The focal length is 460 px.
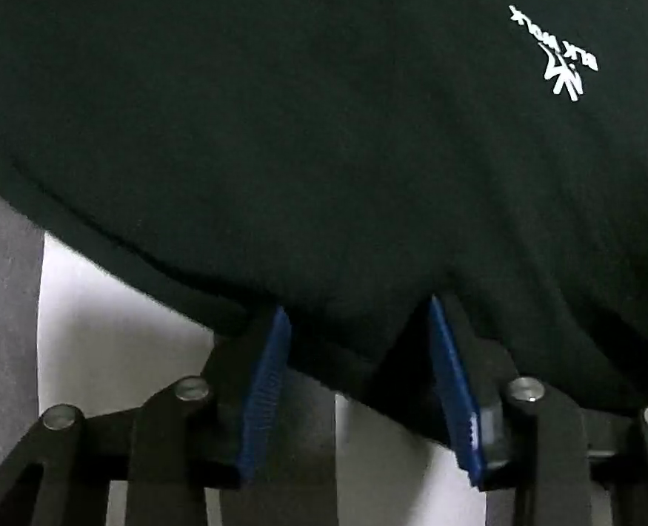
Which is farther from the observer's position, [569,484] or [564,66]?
[564,66]

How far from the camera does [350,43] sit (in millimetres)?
153

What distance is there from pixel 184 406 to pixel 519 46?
19.9cm

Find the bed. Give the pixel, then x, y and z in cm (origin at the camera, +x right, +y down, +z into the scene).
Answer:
(1,289), at (-10.7, 1.4, 12.3)

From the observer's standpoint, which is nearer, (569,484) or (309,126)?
(569,484)

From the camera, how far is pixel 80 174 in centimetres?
12.8

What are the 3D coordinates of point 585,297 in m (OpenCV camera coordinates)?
(0.114, 0.019, 0.178)

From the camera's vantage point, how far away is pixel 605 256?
184 millimetres

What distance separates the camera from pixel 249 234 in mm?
139

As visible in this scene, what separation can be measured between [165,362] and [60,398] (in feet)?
0.128

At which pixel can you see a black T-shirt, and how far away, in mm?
(298, 30), 147 mm

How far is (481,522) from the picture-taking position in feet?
0.527

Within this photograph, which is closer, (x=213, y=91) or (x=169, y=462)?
(x=169, y=462)

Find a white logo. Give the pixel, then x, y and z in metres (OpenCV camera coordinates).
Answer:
(555, 52), at (0.116, -0.102, 0.188)

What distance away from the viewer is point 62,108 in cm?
12.6

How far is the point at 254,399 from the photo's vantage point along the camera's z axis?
0.086 metres

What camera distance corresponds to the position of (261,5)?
144 mm

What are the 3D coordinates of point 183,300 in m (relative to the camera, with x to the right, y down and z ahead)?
(-0.044, 0.013, 0.138)

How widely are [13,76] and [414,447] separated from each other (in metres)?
0.194

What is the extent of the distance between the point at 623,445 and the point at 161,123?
5.92 inches
